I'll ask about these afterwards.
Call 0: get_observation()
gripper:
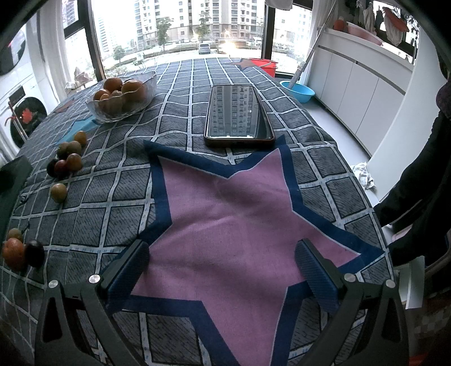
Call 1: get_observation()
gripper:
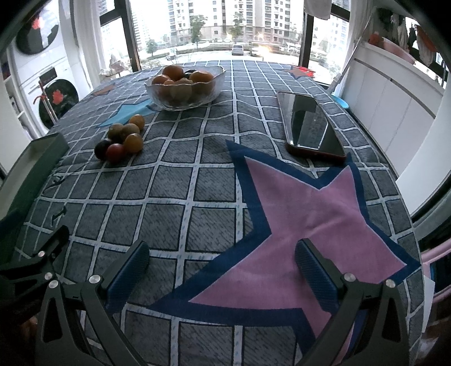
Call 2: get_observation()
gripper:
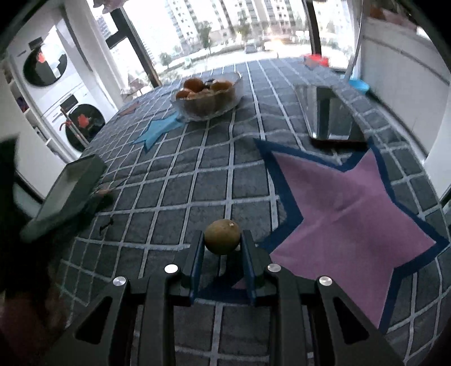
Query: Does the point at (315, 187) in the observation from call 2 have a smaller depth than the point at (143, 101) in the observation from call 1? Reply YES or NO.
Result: YES
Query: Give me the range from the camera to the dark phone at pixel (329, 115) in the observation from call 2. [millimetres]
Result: 176 millimeters
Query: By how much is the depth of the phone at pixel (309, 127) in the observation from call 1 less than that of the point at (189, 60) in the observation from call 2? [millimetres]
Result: 1488 millimeters
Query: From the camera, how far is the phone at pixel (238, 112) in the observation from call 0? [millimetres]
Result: 199 millimeters
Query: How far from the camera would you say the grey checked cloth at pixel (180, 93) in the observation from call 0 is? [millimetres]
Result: 263 millimeters
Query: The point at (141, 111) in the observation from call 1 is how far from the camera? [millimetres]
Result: 241 millimeters
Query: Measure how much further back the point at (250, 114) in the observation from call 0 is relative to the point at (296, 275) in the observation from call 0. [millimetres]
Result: 102 millimeters
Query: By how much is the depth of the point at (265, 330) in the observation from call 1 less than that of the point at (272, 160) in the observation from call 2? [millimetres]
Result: 84 millimeters
